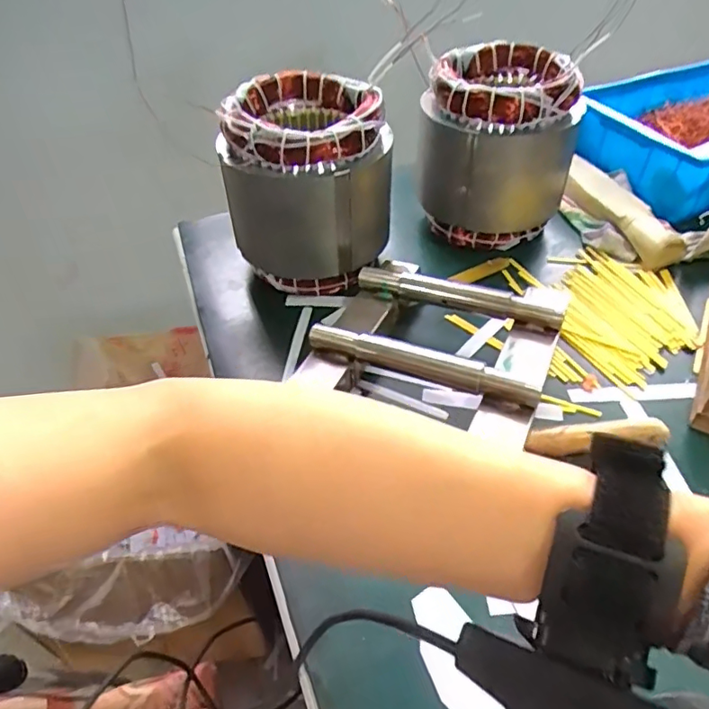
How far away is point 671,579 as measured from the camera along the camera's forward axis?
156 mm

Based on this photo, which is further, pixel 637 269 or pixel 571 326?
pixel 637 269

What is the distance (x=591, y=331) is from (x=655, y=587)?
35.1cm

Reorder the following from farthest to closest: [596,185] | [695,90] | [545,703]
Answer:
[695,90]
[596,185]
[545,703]

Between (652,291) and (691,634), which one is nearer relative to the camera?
(691,634)

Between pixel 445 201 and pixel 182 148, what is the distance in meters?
0.266

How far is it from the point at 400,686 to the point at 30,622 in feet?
1.698

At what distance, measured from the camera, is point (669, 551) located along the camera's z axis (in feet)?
0.519

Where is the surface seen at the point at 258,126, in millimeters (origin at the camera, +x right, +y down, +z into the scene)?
(-77, -182, 437)

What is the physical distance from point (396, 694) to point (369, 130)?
408mm

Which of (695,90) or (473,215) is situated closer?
(473,215)

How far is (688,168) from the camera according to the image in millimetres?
576

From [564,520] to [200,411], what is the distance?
0.447 feet

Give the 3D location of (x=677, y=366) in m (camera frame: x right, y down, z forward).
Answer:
(0.277, 0.010, 0.471)

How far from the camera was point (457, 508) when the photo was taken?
0.189 m

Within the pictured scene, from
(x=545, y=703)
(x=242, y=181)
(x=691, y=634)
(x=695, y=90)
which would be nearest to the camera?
(x=691, y=634)

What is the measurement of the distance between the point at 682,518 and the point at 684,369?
0.363 metres

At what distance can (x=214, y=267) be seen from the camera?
0.584 m

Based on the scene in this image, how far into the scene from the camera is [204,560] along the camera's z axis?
681 mm

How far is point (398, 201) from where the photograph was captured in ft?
2.177

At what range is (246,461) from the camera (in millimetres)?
201

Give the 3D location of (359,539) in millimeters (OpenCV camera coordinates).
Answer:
(2, 69, 205)

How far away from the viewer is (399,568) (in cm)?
20.5
